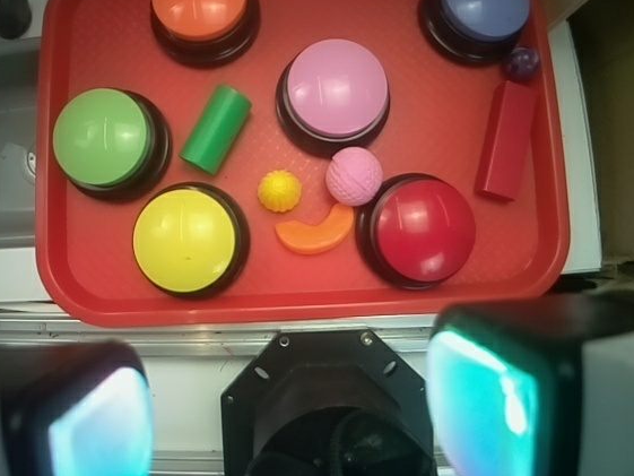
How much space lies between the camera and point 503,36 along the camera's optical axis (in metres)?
0.284

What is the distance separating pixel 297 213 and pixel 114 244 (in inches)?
5.65

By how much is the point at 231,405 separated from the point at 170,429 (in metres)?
0.062

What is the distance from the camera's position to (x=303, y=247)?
27.5 centimetres

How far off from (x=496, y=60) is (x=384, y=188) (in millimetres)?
152

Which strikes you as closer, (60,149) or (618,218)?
(60,149)

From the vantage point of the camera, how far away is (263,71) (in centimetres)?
28.8

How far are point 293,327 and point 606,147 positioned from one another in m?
0.311

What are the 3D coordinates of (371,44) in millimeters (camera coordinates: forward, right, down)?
(297, 44, -156)

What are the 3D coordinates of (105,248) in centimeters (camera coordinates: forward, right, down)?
(27.5, -16.3, 0.8)

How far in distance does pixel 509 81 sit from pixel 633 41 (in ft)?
0.390

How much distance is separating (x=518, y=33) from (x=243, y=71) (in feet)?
0.732

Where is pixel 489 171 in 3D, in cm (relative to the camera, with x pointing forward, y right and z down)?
(29.3, 13.5, -5.2)

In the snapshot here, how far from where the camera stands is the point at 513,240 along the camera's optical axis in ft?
0.991

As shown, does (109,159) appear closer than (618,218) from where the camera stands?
Yes

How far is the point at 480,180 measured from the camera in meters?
0.297

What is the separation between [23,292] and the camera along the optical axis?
10.56 inches

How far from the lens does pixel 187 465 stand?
10.73 inches

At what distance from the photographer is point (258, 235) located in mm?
284

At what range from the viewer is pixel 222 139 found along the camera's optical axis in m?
0.263
